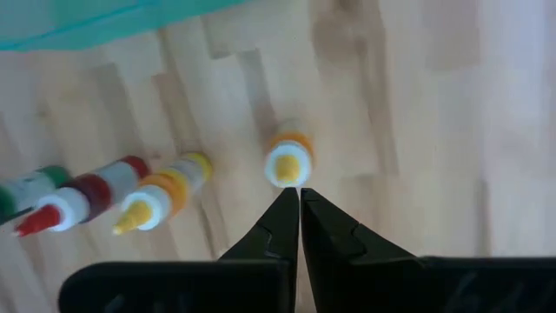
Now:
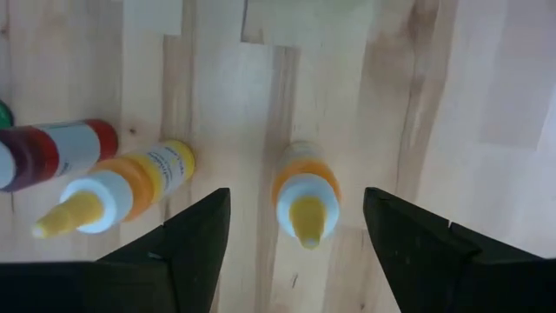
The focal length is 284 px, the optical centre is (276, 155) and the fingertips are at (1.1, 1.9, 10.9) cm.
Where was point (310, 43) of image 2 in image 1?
[265, 42]
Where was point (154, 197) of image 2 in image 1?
[185, 197]
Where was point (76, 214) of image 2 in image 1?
[135, 217]
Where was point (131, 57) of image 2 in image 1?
[135, 101]
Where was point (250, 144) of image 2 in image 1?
[246, 135]
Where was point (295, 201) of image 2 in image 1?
[274, 160]
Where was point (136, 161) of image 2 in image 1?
[165, 174]
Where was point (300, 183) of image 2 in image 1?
[277, 149]
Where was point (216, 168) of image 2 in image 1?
[227, 163]
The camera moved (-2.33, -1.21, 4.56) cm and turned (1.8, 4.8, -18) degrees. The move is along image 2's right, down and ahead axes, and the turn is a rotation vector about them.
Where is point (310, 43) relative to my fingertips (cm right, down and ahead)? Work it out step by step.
In image 1: (265, 42)
Lens distortion: small
Without the rotation = (265, 42) rotated by (-1.8, -4.8, 18) degrees = (276, 50)
Shift in x = 276 - 310 = -34 px
Pixels from centre = 276 - 276 = 0 px
Depth = (focal length * move right - pixels from centre * move ahead) / shift = (284 * (-2.33) - 0 * 4.56) / (-34) = (-661.72 - 0) / (-34) = -661.72 / (-34) = 19.5 cm
Right of the camera = (x - centre x) * depth / focal length = (310 - 276) * 19.5 / 284 = 2.3 cm
Down from the camera = (y - centre y) * depth / focal length = (43 - 155) * 19.5 / 284 = -7.7 cm
Offset = (right, down, depth) - fingertips = (2.3, -7.7, 19.5) - (1.1, 1.9, 10.9) = (1.2, -9.6, 8.6) cm
Would the fingertips close on that exact spot? no
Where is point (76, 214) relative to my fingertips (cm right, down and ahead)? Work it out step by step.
In image 1: (135, 217)
Lens distortion: small
Without the rotation = (135, 217) rotated by (-1.8, -4.8, 18) degrees = (89, 176)
Shift in y = 176 - 214 = -38 px
Pixels from centre = 176 - 155 = 21 px
Depth = (focal length * move down - pixels from centre * move ahead) / shift = (284 * (-1.21) - 21 * 4.56) / (-38) = (-343.64 - 95.76) / (-38) = -439.4 / (-38) = 11.6 cm
Right of the camera = (x - centre x) * depth / focal length = (76 - 276) * 11.6 / 284 = -8.2 cm
Down from the camera = (y - centre y) * depth / focal length = (214 - 155) * 11.6 / 284 = 2.4 cm
Offset = (right, down, depth) - fingertips = (-8.2, 2.4, 11.6) - (1.1, 1.9, 10.9) = (-9.3, 0.5, 0.7) cm
Would the fingertips close on that exact spot? no
